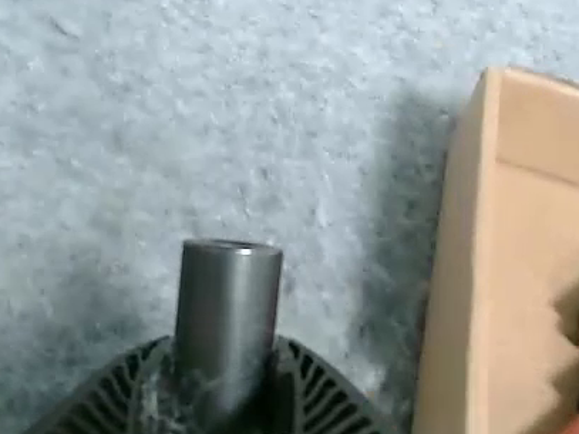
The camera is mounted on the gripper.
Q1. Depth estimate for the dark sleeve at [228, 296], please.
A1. 0.110 meters

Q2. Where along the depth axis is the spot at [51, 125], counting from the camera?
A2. 0.228 meters

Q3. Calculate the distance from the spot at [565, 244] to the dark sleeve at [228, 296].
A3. 0.178 meters

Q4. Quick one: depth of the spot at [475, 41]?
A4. 0.331 meters

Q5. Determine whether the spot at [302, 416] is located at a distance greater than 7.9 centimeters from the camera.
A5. yes

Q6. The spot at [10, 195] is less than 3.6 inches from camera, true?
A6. no

